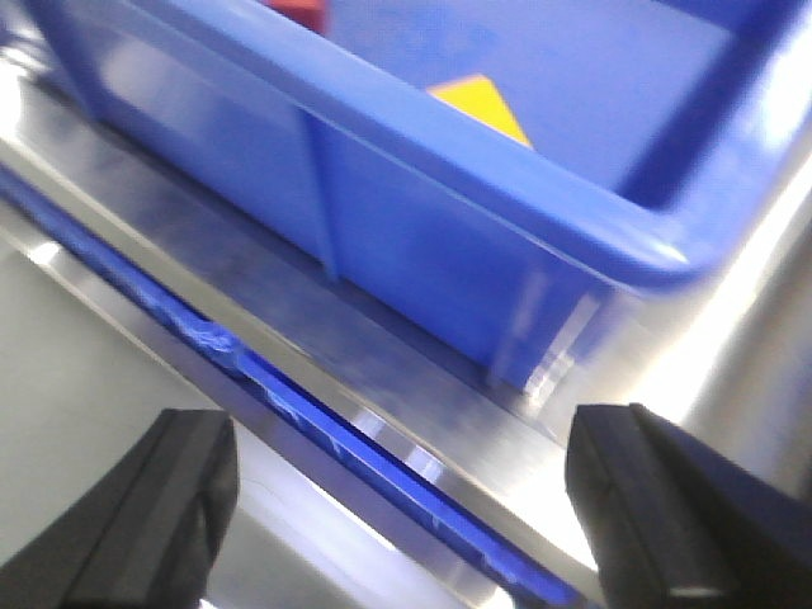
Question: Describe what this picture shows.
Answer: A slightly blurry close-up shows a blue plastic bin holding a yellow object and a red object on a shiny metallic surface, with two dark gripper fingers at the bottom of the view.

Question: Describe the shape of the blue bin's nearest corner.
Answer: Rounded

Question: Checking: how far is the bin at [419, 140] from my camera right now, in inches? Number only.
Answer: 7.0

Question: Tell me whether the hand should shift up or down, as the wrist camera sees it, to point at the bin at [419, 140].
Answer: up

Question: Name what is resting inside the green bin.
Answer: The bin is blue rather than green, and it has a yellow object and a red object in it.

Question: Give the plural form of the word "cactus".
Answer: Cacti or cactuses

